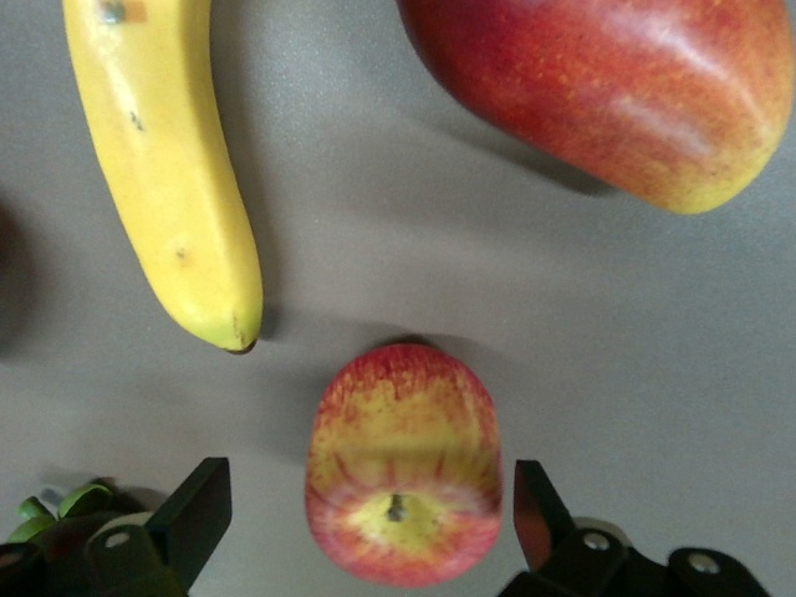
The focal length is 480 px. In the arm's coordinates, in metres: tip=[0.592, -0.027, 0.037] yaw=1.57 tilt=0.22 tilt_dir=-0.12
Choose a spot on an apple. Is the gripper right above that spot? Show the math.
Apple: at (404, 480)
Going straight down, the gripper lands at: (371, 486)
Gap right in the image ~ 0.012 m
Gap up in the image ~ 0.020 m
Image right, in the arm's axes = (cos(yaw), sin(yaw)) = (cos(1.57), sin(1.57)) = (0.001, 1.000)
Image up, in the arm's axes = (-sin(yaw), cos(yaw)) = (-1.000, 0.001)
Move = gap right * image right + gap up * image up = 0.012 * (0.001, 1.000) + 0.020 * (-1.000, 0.001) = (-0.020, 0.012) m
Goal = tip + move = (0.592, -0.027) + (-0.020, 0.012) = (0.572, -0.015) m
Distance to move = sqrt((-0.020)**2 + 0.012**2) = 0.023 m
Lined up (within 0.02 m)? 0.023 >= 0.02, so no
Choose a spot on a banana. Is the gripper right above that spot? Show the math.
Banana: at (168, 174)
Going straight down, the gripper lands at: (371, 486)
Gap right in the image ~ -0.055 m
Gap up in the image ~ 0.104 m
Image right, in the arm's axes = (cos(yaw), sin(yaw)) = (cos(1.57), sin(1.57)) = (0.001, 1.000)
Image up, in the arm's axes = (-sin(yaw), cos(yaw)) = (-1.000, 0.001)
Move = gap right * image right + gap up * image up = -0.055 * (0.001, 1.000) + 0.104 * (-1.000, 0.001) = (-0.104, -0.055) m
Goal = tip + move = (0.592, -0.027) + (-0.104, -0.055) = (0.488, -0.082) m
Distance to move = sqrt((-0.104)**2 + (-0.055)**2) = 0.118 m
Lined up (within 0.02 m)? 0.118 >= 0.02, so no
